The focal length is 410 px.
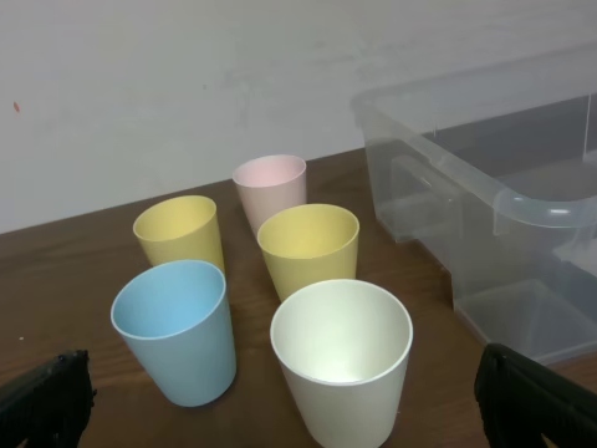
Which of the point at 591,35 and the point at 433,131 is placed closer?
the point at 433,131

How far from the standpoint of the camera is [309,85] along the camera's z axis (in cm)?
58.2

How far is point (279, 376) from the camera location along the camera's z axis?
0.301m

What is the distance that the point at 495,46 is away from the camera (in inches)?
24.43

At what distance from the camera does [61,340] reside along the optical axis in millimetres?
361

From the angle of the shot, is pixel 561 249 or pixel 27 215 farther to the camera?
pixel 27 215

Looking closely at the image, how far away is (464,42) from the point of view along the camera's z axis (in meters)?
0.607

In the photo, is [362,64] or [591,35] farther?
[591,35]

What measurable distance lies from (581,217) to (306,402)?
0.563 ft

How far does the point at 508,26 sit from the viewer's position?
61.1 cm

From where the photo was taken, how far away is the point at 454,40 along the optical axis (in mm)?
601

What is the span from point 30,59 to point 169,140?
194 mm

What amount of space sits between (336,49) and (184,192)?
0.989ft

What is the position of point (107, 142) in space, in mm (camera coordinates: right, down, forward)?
(-268, -114, 550)

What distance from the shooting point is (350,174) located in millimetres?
582

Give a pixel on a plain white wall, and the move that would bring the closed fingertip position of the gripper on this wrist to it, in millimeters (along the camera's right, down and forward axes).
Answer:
[123, 75], offset (-223, -229, 421)

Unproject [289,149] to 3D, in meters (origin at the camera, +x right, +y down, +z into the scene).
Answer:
(-0.015, -0.113, 0.622)

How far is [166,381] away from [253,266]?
174 mm
